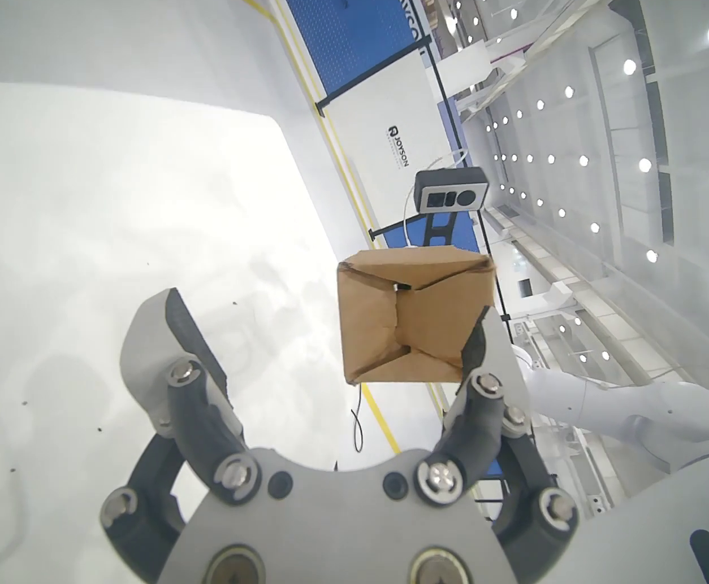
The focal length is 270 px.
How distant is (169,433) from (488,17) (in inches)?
271.35

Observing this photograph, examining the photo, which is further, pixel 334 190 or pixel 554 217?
pixel 554 217

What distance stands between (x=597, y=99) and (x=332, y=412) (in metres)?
6.14

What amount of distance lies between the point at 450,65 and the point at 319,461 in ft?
17.76

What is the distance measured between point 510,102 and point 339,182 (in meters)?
5.82

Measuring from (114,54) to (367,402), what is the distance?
2.24 m

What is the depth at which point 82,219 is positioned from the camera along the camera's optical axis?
203 mm

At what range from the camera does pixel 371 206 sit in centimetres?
295.2

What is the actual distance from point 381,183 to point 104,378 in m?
2.91

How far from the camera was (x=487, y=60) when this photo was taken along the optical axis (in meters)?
4.03

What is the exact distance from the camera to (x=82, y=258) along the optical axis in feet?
0.65

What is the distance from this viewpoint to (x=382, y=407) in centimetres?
218.0

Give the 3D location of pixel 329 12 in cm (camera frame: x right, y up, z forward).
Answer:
(-21.3, 251.1, 228.7)

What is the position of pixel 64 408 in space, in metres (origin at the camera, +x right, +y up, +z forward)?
(-0.201, -0.081, 0.163)

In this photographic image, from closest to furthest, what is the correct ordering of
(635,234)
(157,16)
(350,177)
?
1. (157,16)
2. (350,177)
3. (635,234)

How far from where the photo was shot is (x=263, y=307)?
388 millimetres

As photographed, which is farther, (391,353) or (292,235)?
(292,235)

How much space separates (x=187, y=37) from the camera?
1227 mm

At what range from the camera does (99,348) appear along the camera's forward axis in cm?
19.4

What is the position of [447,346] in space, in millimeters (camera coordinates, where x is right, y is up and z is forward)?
(57, -33, 166)

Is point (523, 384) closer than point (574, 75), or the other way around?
point (523, 384)

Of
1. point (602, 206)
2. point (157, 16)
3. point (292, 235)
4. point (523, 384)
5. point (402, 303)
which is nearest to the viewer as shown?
point (523, 384)

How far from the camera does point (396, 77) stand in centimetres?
238.9
